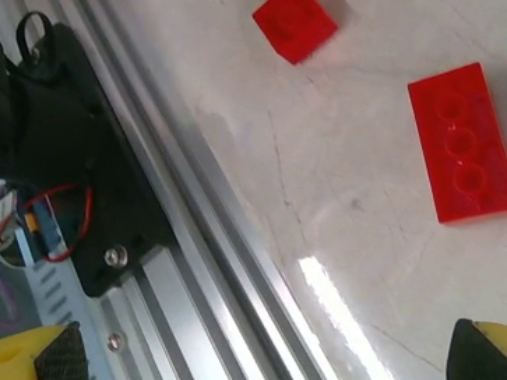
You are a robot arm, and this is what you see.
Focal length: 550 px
Looking at this image, which object is closer to the gripper's fingertips: the red six-stud brick at (x=463, y=144) or the aluminium rail at (x=224, y=271)?
Answer:
the red six-stud brick
Which side is the small red square brick at (x=296, y=18) on compared to the red six-stud brick at (x=463, y=144) in the image, right or left?
Answer:
left
Is it true that advancing the gripper 6.5 in would make its fingertips overshoot the small red square brick at (x=296, y=18)? Yes or no?
Answer:
no
